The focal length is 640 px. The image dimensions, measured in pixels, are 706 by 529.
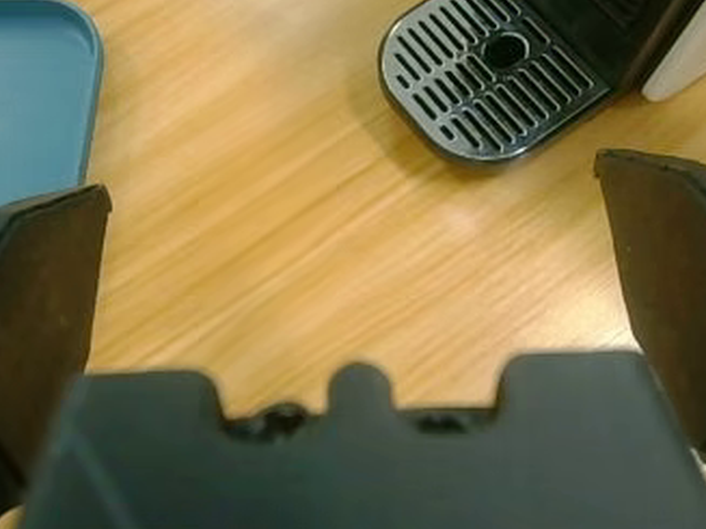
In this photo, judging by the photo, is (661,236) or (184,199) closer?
(661,236)

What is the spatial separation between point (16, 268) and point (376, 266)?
0.192 m

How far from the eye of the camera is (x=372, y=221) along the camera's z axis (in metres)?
0.278

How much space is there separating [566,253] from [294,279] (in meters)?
0.116

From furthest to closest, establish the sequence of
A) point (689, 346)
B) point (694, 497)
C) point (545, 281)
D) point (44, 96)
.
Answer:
1. point (44, 96)
2. point (545, 281)
3. point (689, 346)
4. point (694, 497)

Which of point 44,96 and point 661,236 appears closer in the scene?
point 661,236

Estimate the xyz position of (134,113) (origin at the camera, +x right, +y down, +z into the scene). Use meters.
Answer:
(-0.102, -0.071, 0.297)

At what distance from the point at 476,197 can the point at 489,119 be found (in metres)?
0.035

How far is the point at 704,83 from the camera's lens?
0.291 meters

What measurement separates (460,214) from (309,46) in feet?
0.363

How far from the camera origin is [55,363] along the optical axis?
9.9 centimetres

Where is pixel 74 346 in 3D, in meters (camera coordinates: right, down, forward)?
(-0.045, 0.013, 0.105)

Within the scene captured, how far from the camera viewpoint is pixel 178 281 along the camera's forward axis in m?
0.274

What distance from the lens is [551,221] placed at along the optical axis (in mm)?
275

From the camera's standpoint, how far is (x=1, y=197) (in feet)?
0.937

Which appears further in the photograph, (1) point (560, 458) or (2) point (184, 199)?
(2) point (184, 199)

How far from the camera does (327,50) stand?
303 mm

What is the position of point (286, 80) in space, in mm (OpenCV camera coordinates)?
(-32, -87, 299)

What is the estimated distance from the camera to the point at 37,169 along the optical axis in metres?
0.289

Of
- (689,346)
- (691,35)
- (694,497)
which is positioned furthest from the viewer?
(691,35)

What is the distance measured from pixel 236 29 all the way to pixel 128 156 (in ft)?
0.269

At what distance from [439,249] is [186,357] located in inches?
4.51

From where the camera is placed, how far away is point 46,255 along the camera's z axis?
98 millimetres
